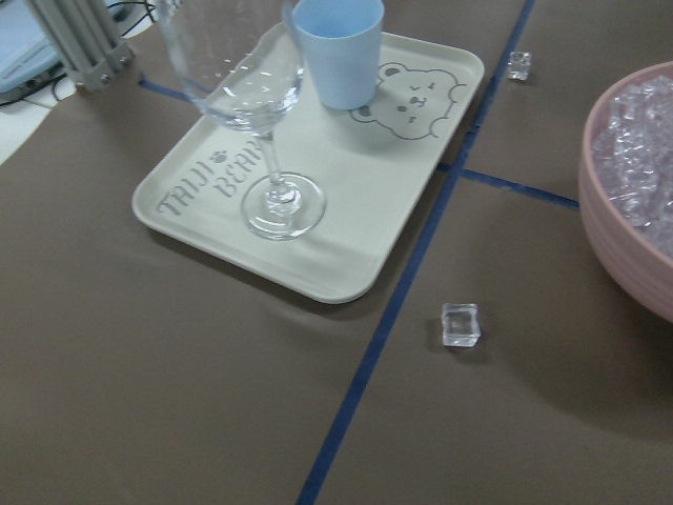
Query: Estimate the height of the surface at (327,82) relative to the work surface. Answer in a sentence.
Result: Relative to the work surface, the height of the surface at (327,82) is 3.4 cm.
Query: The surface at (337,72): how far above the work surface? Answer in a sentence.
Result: Relative to the work surface, the height of the surface at (337,72) is 4.8 cm.
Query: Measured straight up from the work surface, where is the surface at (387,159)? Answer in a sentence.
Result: Measured up from the work surface, the surface at (387,159) is at 0.0 cm.
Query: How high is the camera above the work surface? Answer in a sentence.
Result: The lens's height over the work surface is 33.5 cm.
